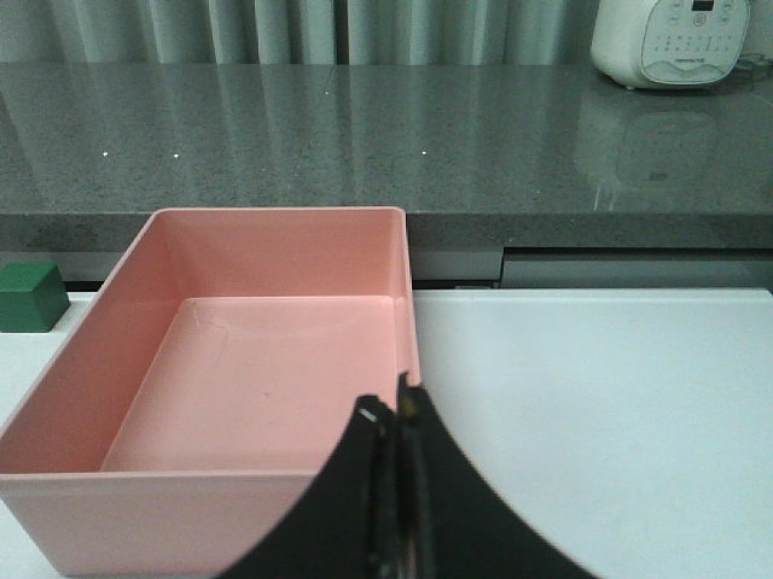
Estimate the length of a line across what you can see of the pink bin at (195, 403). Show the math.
Real size ≈ 36.7 cm
Edges: (38, 544), (377, 207)
Size in pixels = sqrt((377 - 38)^2 + (544 - 207)^2) = 478 px
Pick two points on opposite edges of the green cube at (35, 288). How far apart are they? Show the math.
Real size ≈ 6.7 cm
Edges: (35, 263), (35, 332)
Size in pixels = 332 - 263 = 69 px
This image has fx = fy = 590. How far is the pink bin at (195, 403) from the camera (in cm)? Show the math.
Distance = focal length * real size / size in pixels = 590 * 36.7 / 478 = 45.3 cm
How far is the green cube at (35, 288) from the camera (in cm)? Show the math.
Distance = focal length * real size / size in pixels = 590 * 6.7 / 69 = 57.3 cm
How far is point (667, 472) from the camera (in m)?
0.436
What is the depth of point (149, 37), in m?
1.127
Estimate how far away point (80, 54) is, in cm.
113.8
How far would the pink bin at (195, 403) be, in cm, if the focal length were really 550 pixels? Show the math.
Distance = focal length * real size / size in pixels = 550 * 36.7 / 478 = 42.2 cm
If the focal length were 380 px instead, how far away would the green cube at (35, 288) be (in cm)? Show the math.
Distance = focal length * real size / size in pixels = 380 * 6.7 / 69 = 36.9 cm
